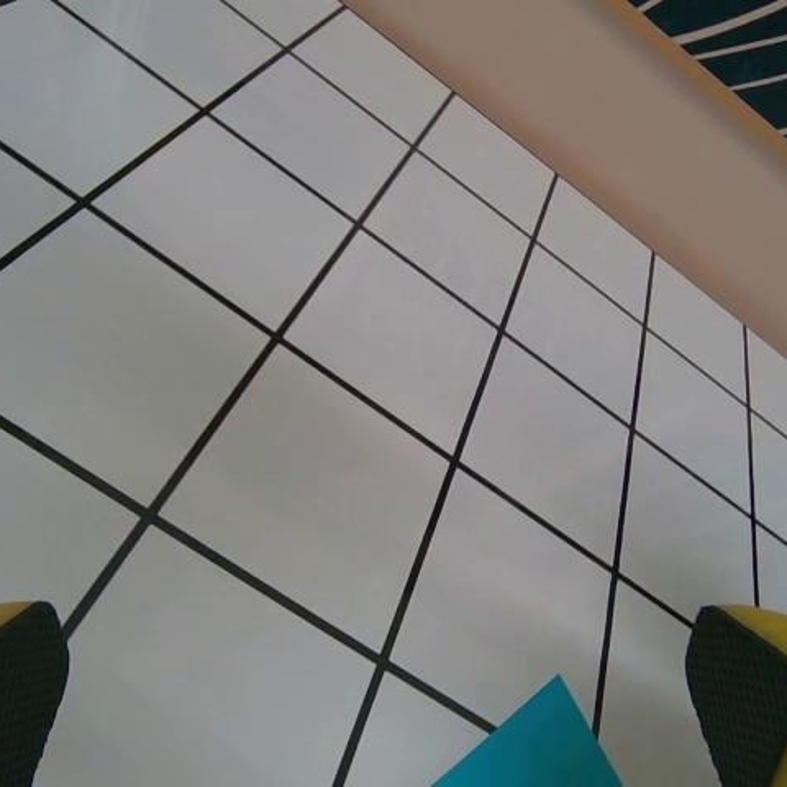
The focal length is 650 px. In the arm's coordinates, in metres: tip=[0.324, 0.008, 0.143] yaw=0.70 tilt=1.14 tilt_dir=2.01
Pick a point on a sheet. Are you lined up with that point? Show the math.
Sheet: at (543, 751)
Spot straight below the gripper: (152, 739)
Offset right in the picture ≈ 0.150 m
Offset up in the picture ≈ 0.004 m
Picture right, in the arm's axes = (cos(yaw), sin(yaw)) = (cos(0.70), sin(0.70)) = (0.765, 0.644)
Picture up, in the arm's axes = (-sin(yaw), cos(yaw)) = (-0.644, 0.765)
Move = offset right · picture right + offset up · picture up = 0.150 · (0.765, 0.644) + 0.004 · (-0.644, 0.765) = (0.112, 0.100) m
Target = tip + move = (0.324, 0.008) + (0.112, 0.100) = (0.436, 0.108) m
Distance to move = √(0.112² + 0.100²) = 0.150 m
Lined up (within 0.02 m)? 0.150 ≥ 0.02, so no
